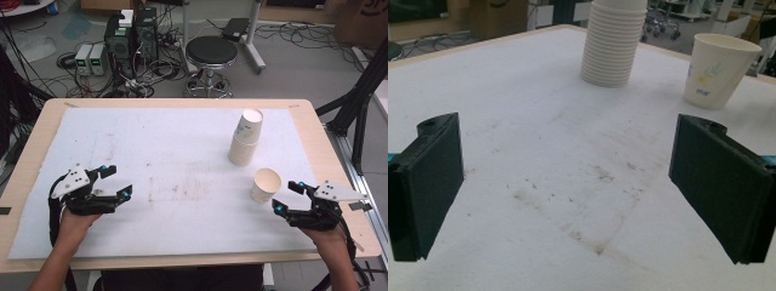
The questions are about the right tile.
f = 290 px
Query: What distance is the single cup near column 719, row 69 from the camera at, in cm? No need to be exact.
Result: Close to 34 centimetres.
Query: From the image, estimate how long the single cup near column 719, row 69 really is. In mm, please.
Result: Around 94 millimetres, longest side.
